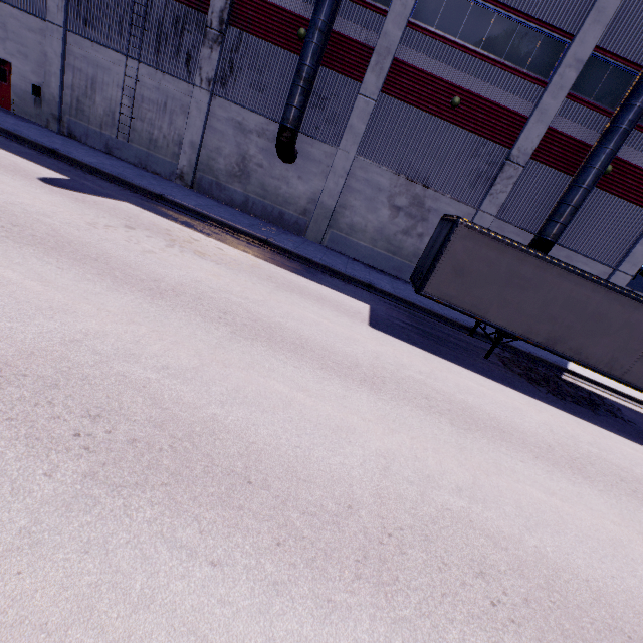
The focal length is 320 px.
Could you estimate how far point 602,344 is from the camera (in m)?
11.0

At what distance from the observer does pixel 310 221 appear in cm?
1806

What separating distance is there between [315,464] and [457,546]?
2062 millimetres

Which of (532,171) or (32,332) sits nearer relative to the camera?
(32,332)

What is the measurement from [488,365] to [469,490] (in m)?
7.29

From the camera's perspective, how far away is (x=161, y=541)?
9.64 ft

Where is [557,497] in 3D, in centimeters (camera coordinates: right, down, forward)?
(433, 324, 590)

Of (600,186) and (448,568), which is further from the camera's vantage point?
(600,186)

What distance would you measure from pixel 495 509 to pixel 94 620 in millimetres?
5158

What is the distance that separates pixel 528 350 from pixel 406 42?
50.3 ft

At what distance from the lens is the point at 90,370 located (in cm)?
437

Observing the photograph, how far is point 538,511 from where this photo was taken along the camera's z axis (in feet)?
17.5

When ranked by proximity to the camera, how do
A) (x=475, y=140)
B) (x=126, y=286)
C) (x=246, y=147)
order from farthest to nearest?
(x=246, y=147), (x=475, y=140), (x=126, y=286)

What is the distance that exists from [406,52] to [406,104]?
2.10 meters

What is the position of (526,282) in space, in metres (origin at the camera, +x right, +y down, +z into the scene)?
(6.88, -1.30, 10.77)

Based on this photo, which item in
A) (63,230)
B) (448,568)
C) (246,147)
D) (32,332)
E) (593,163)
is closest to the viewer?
(448,568)

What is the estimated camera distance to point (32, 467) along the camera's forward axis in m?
3.06

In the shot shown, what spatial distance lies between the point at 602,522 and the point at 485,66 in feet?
59.3

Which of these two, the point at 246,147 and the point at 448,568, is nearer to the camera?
the point at 448,568

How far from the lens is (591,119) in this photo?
15.1m

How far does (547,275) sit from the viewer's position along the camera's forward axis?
10.6 meters

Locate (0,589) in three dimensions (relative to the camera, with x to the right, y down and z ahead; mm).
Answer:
(-2301, 1919, 2305)

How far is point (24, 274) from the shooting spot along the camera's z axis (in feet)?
18.7
